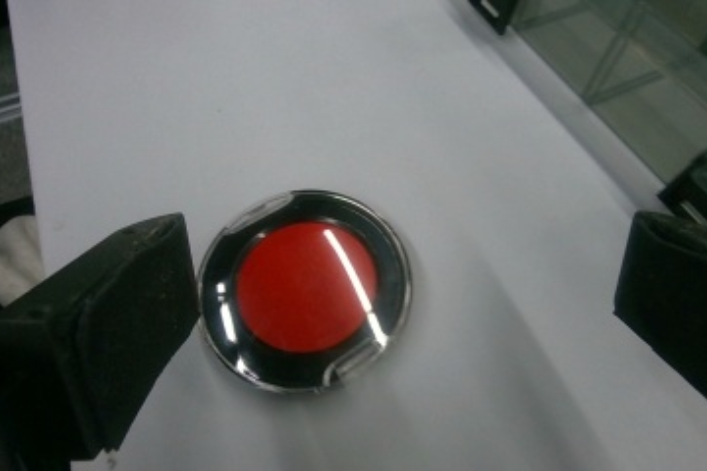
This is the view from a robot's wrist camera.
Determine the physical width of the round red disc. It's about 4.0 centimetres across.
